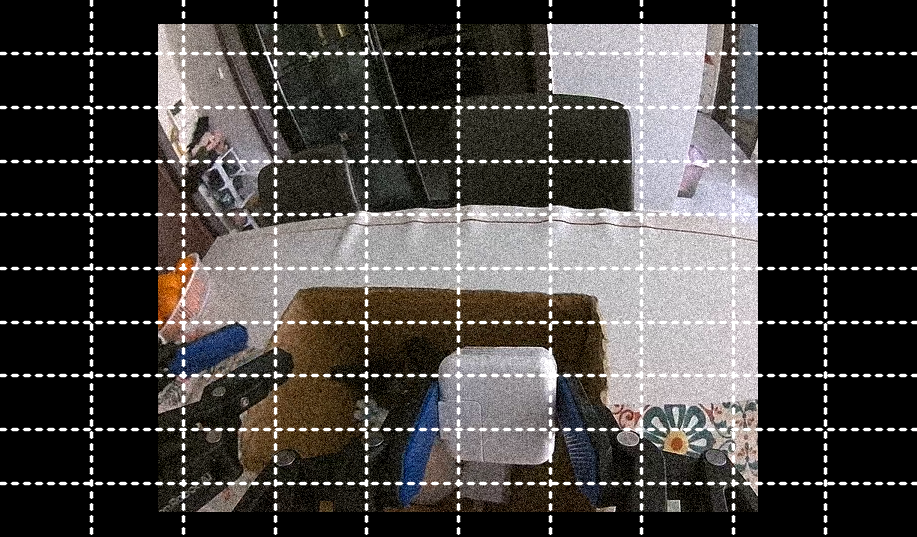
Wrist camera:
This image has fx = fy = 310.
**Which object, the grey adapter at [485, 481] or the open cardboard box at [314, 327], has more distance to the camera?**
Of the pair the grey adapter at [485, 481] and the open cardboard box at [314, 327], the one farther out is the open cardboard box.

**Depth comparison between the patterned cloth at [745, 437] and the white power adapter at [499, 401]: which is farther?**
Ranking the patterned cloth at [745, 437] and the white power adapter at [499, 401] by depth, the farther comes out as the patterned cloth.

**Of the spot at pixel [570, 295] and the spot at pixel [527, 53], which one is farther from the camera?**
Of the spot at pixel [527, 53] and the spot at pixel [570, 295], the more remote from the camera is the spot at pixel [527, 53].

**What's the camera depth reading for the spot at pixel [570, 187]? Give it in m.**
The distance from the camera to the spot at pixel [570, 187] comes out to 0.572 m.

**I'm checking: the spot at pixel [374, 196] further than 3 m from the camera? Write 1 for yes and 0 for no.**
0

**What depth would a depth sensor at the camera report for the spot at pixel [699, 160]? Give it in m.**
The camera is separated from the spot at pixel [699, 160] by 1.228 m.

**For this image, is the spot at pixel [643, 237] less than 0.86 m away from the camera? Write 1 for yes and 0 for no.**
1

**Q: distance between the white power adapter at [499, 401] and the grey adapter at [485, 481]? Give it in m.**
The straight-line distance between the white power adapter at [499, 401] and the grey adapter at [485, 481] is 0.173 m.

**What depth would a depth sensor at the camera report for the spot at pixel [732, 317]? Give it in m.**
Looking through the camera, the spot at pixel [732, 317] is about 0.265 m away.

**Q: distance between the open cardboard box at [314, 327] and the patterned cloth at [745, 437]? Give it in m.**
The direct distance between the open cardboard box at [314, 327] and the patterned cloth at [745, 437] works out to 0.447 m.

